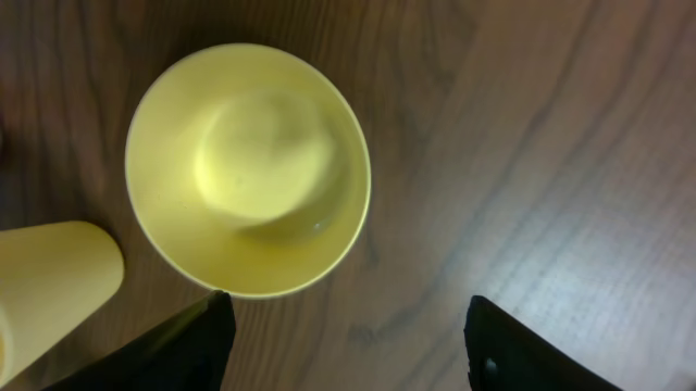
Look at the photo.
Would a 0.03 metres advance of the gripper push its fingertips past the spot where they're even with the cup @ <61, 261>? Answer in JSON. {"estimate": false}
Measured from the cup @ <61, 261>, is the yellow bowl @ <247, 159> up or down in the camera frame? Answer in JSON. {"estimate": "up"}
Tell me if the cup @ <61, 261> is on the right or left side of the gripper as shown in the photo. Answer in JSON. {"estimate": "left"}
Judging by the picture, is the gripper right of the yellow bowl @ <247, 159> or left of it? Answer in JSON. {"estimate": "right"}
